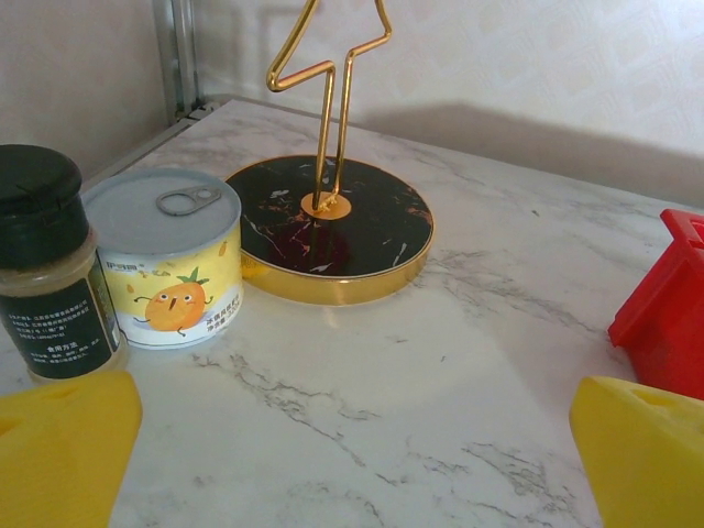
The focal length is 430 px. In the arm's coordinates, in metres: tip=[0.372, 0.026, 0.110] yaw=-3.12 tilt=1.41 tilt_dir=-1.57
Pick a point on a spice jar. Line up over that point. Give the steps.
Spice jar: at (42, 264)
Where the gripper would land: below the image
Gap right in the image: about -0.106 m
Gap up in the image: about 0.056 m
Image right, in the arm's axes = (cos(yaw), sin(yaw)) = (cos(-3.12), sin(-3.12)) = (-1.000, -0.022)
Image up, in the arm's axes = (-sin(yaw), cos(yaw)) = (0.022, -1.000)
Move = gap right * image right + gap up * image up = -0.106 * (-1.000, -0.022) + 0.056 * (0.022, -1.000) = (0.107, -0.054) m
Goal = tip + move = (0.372, 0.026) + (0.107, -0.054) = (0.479, -0.028) m
Distance to move = sqrt(0.107^2 + (-0.054)^2) = 0.120 m
Lined up before the move (within 0.02 m)? 0.120 >= 0.02, so no
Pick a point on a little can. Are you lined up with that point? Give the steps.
Little can: at (165, 257)
Where the gripper would land: below the image
Gap right in the image: about -0.077 m
Gap up in the image: about 0.089 m
Image right, in the arm's axes = (cos(yaw), sin(yaw)) = (cos(-3.12), sin(-3.12)) = (-1.000, -0.022)
Image up, in the arm's axes = (-sin(yaw), cos(yaw)) = (0.022, -1.000)
Move = gap right * image right + gap up * image up = -0.077 * (-1.000, -0.022) + 0.089 * (0.022, -1.000) = (0.079, -0.087) m
Goal = tip + move = (0.372, 0.026) + (0.079, -0.087) = (0.451, -0.061) m
Distance to move = sqrt(0.079^2 + (-0.087)^2) = 0.118 m
Lined up (within 0.02 m)? 0.118 >= 0.02, so no
